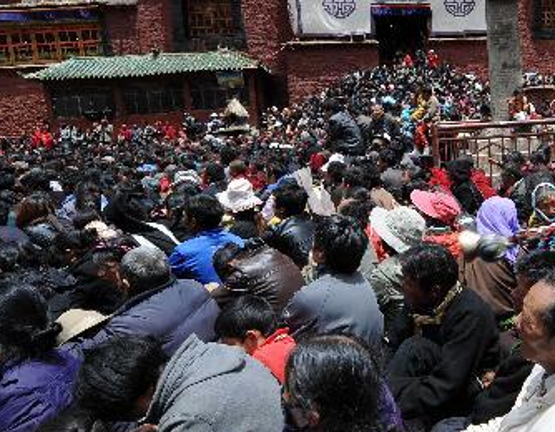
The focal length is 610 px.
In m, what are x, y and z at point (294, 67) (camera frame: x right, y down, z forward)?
(0.77, -6.42, 25.81)

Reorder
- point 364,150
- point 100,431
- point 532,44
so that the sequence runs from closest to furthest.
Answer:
point 100,431
point 364,150
point 532,44

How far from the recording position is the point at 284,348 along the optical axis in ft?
10.9

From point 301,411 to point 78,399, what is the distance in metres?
1.14

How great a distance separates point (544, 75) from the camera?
26667 mm

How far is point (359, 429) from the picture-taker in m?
2.23

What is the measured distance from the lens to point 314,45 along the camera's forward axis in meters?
25.7

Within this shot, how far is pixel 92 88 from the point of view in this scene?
25447 millimetres

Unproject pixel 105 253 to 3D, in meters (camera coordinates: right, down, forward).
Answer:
(-1.27, 0.27, 4.72)

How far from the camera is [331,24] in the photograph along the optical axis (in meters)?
25.8

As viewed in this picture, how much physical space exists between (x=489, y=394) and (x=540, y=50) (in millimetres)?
28040

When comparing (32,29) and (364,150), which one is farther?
(32,29)

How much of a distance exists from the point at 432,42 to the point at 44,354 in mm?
25278

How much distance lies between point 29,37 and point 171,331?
1039 inches

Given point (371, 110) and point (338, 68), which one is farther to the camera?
point (338, 68)

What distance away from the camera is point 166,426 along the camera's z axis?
269cm

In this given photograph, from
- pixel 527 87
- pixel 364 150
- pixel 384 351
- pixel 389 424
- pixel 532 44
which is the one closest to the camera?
pixel 389 424

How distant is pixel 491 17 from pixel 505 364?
11574mm

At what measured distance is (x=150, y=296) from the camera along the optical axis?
396cm

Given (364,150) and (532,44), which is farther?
(532,44)

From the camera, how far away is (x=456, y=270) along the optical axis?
3255 millimetres

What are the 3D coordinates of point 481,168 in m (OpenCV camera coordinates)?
(3.61, -0.84, 10.40)

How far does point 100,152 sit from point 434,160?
11735 mm
